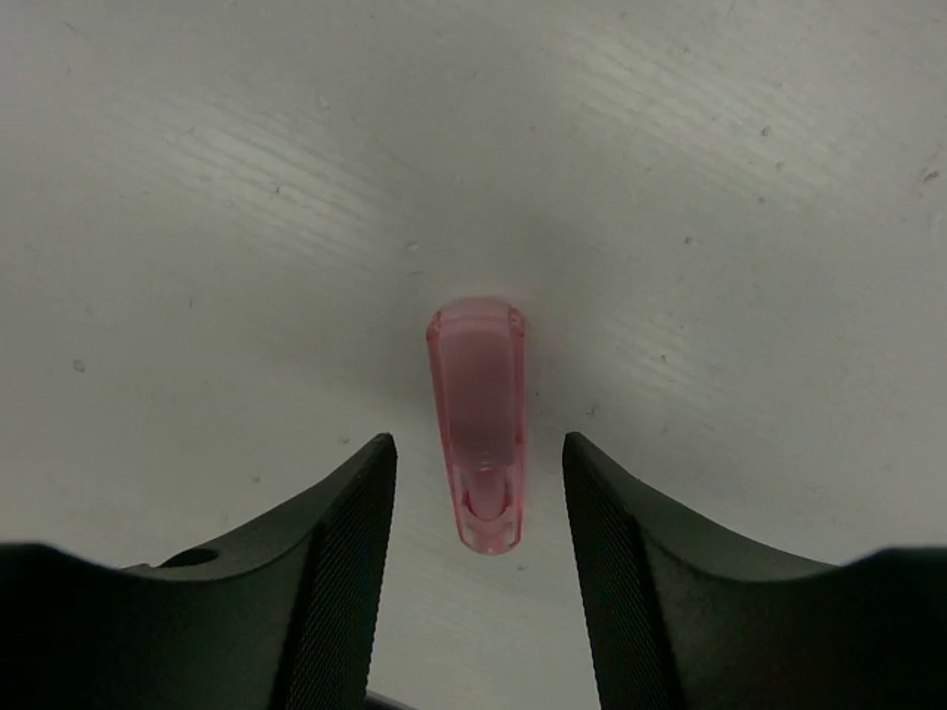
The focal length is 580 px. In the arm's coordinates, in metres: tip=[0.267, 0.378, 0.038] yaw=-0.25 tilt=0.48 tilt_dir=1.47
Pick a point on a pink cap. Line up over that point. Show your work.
Pink cap: pixel (475, 333)
Going straight down, the gripper lands at: (484, 404)
Offset right in the image ≈ -0.003 m
Offset up in the image ≈ 0.022 m
Image right, in the arm's axes = (cos(yaw), sin(yaw)) = (cos(-0.25), sin(-0.25)) = (0.969, -0.247)
Image up, in the arm's axes = (-sin(yaw), cos(yaw)) = (0.247, 0.969)
Move = offset right * image right + offset up * image up = -0.003 * (0.969, -0.247) + 0.022 * (0.247, 0.969) = (0.003, 0.022) m
Target = tip + move = (0.267, 0.378) + (0.003, 0.022) = (0.270, 0.400) m
Length of the move = sqrt(0.003^2 + 0.022^2) = 0.022 m
Already lined up (within 0.02 m)? 0.022 >= 0.02, so no
